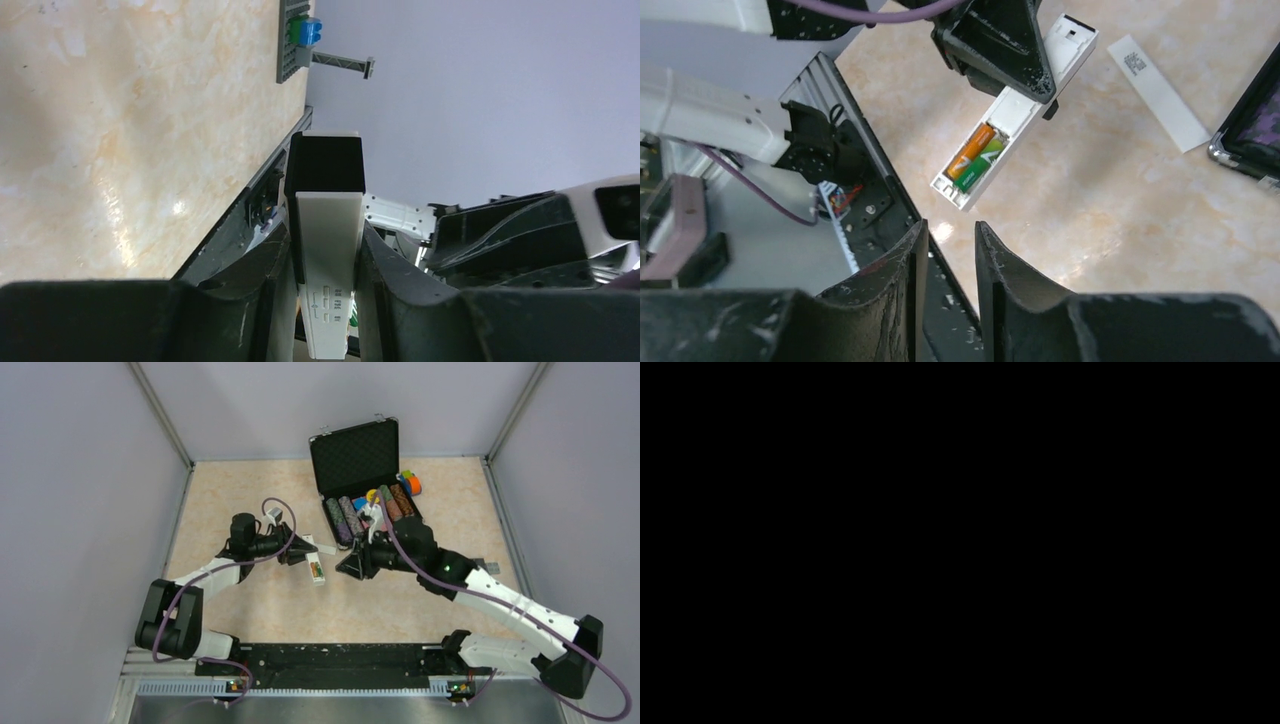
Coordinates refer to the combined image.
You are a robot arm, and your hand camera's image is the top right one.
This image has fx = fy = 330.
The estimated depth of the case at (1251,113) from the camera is 27.8 centimetres.
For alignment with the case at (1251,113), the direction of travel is right.
